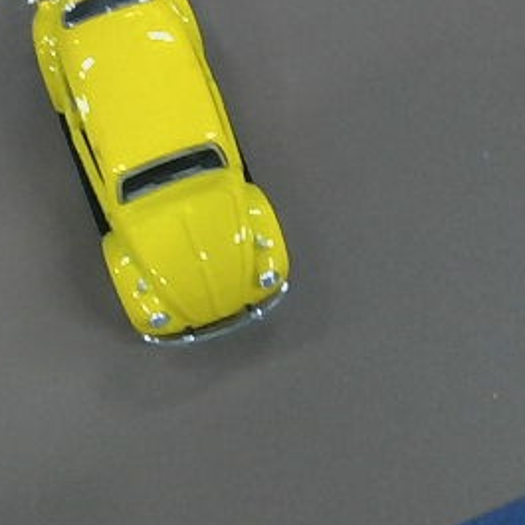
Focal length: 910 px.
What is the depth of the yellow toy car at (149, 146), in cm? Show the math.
Real span ≈ 4.4 cm
Edges: (79, 171), (227, 120)
Span in pixels = sqrt((227 - 79)^2 + (171 - 120)^2) = 157 px
Distance from the camera = focal length * real span / span in pixels = 910 * 4.4 / 157 = 25.5 cm
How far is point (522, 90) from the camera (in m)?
0.29
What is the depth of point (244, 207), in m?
0.25
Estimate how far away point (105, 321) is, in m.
0.27
